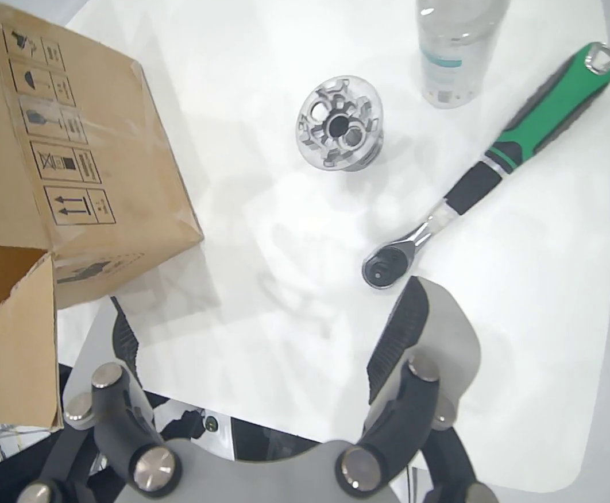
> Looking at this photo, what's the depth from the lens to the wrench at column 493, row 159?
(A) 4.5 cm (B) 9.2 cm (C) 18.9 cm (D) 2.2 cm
C
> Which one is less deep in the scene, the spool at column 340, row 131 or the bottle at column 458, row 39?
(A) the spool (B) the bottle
B
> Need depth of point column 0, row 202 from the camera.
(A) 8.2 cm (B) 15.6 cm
B
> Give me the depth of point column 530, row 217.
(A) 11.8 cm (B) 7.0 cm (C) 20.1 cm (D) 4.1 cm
C
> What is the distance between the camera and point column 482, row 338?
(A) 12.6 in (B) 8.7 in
B
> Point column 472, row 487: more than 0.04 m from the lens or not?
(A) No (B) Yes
B
